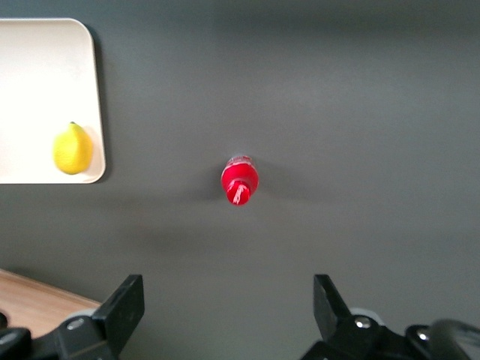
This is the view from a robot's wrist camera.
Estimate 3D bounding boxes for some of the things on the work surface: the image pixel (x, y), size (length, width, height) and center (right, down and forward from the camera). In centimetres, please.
- red bottle: [239, 177], [4.5, 4.0, 18.2], [0.1, -0.9, 40.8] cm

